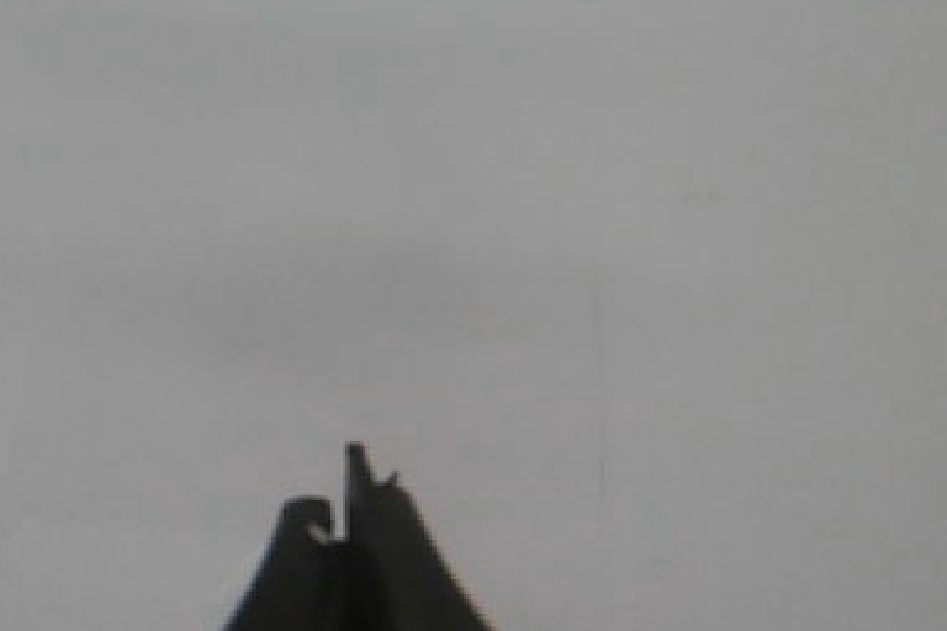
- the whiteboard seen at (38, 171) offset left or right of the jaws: Left 9.9 cm
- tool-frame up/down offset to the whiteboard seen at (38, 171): Down 4.1 cm
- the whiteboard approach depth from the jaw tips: 27.7 cm
